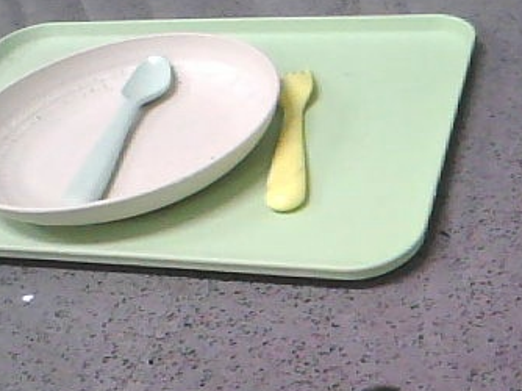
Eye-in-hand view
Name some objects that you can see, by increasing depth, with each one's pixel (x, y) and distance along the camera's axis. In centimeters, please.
yellow utensil: [286, 186]; 41.9 cm
light blue spoon: [150, 80]; 51.8 cm

